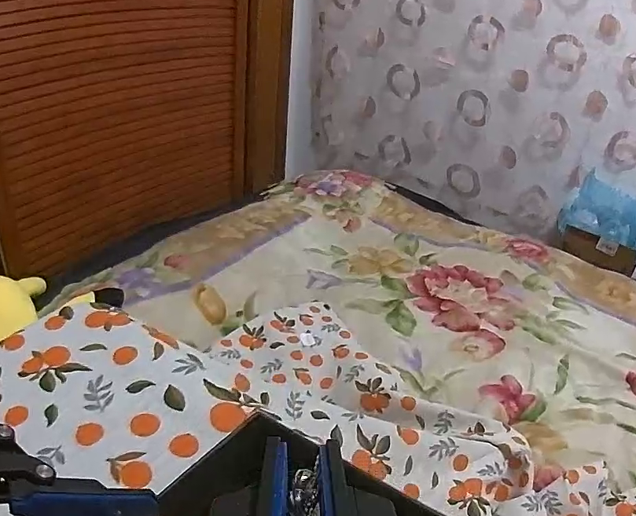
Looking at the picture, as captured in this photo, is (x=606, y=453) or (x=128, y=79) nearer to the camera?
(x=606, y=453)

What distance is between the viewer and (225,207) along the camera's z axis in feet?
4.15

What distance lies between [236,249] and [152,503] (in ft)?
2.86

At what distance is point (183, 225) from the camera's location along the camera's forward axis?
3.553 feet

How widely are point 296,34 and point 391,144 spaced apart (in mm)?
678

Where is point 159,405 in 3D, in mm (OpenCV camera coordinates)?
(-112, 101, 315)

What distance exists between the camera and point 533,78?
5.519 feet

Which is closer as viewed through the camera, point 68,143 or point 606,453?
point 606,453

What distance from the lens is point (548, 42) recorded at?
159.5 centimetres

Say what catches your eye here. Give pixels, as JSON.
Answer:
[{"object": "dark silver hair ornament", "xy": [303, 514]}]

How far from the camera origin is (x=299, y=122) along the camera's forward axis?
231.6 cm

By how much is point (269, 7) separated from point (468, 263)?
1416 mm

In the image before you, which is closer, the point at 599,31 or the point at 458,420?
the point at 458,420

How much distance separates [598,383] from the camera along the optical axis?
0.78 metres

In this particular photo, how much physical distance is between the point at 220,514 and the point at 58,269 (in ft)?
3.28

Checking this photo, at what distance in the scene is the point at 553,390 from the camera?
76.1 centimetres

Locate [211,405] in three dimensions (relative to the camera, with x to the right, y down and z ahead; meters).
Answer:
(-0.073, 0.100, 0.316)

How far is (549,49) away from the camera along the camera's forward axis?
1.60 meters
